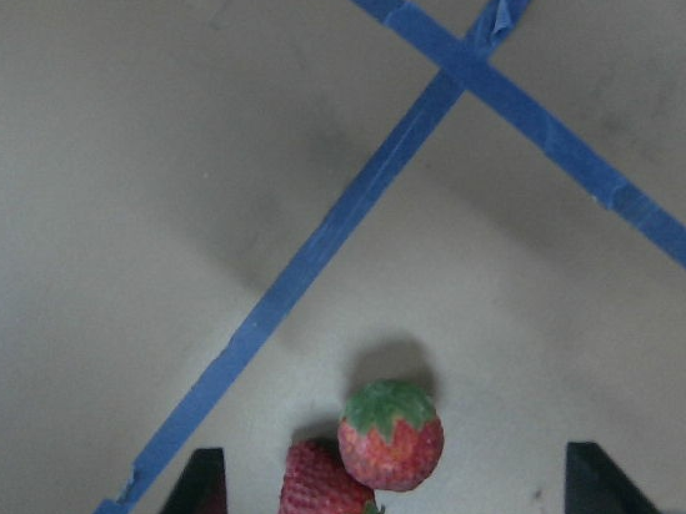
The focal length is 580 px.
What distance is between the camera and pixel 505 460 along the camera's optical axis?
19.4cm

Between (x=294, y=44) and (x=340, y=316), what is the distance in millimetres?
87

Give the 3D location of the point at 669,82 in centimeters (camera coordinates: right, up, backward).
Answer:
(9.8, 5.2, -17.2)

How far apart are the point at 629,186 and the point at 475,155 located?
48 mm

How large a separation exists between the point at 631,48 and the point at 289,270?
124mm

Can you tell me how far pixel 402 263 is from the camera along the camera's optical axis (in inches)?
7.30

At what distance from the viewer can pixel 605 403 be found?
188 millimetres

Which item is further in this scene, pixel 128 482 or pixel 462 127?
pixel 128 482

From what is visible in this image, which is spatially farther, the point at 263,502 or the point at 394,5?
the point at 263,502

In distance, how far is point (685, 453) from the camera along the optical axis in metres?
0.19

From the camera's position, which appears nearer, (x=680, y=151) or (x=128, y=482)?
(x=680, y=151)

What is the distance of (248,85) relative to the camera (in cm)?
18.0

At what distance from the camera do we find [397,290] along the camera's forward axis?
187 mm

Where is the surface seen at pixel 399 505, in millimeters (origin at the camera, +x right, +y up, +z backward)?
(19, -86, -200)

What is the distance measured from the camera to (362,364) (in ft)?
0.63

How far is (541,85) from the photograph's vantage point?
0.572 ft

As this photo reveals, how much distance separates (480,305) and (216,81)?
0.358 ft

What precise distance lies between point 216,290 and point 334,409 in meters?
0.06

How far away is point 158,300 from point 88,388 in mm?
41

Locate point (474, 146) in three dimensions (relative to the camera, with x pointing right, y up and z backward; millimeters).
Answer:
(40, 34, -178)

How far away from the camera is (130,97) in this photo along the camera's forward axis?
0.599ft
